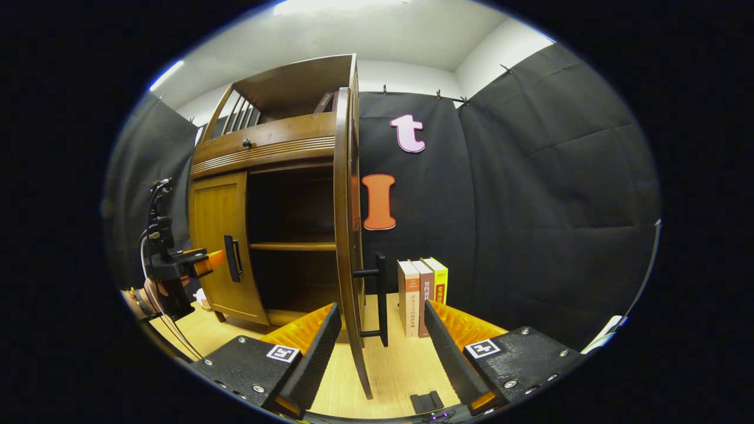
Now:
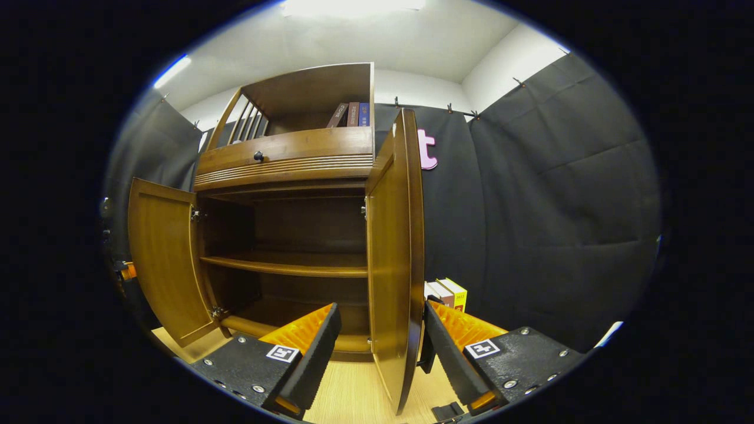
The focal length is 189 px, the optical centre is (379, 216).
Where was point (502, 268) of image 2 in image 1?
[492, 251]
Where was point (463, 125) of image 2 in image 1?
[452, 111]
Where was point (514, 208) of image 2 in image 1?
[503, 190]
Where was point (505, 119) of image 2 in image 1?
[492, 104]
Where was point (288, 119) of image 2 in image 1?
[278, 110]
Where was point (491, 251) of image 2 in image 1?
[481, 234]
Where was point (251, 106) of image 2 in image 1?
[242, 100]
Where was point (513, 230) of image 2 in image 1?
[502, 212]
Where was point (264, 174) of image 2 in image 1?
[252, 158]
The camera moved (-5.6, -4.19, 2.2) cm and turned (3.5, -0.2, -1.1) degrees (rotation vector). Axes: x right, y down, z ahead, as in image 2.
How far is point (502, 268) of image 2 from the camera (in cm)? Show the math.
Same point in image 1: (492, 251)
Lens distortion: too large to triangulate
Estimated depth ≈ 82.0 cm
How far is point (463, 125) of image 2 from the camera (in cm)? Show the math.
Same point in image 1: (452, 111)
Lens distortion: too large to triangulate
Estimated depth ≈ 106.6 cm
